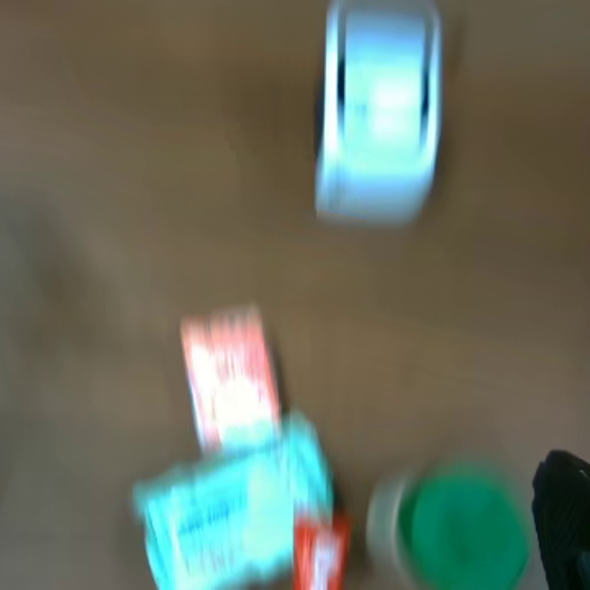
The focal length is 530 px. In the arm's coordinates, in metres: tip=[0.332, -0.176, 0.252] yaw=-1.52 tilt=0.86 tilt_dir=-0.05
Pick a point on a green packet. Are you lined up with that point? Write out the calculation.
Green packet: pixel (218, 508)
Spot straight below the gripper: (218, 506)
Offset right in the picture ≈ 0.000 m
Offset up in the picture ≈ -0.001 m
Picture right, in the arm's axes = (cos(yaw), sin(yaw)) = (cos(-1.52), sin(-1.52)) = (0.051, -0.999)
Picture up, in the arm's axes = (-sin(yaw), cos(yaw)) = (0.999, 0.051)
Move = offset right × picture right + offset up × picture up = 0.000 × (0.051, -0.999) + (-0.001) × (0.999, 0.051) = (-0.001, 0.000) m
Target = tip + move = (0.332, -0.176) + (-0.001, 0.000) = (0.331, -0.176) m
Distance to move = √((-0.001)² + 0.000²) = 0.001 m
Lined up (within 0.02 m)? 0.001 < 0.02, so yes
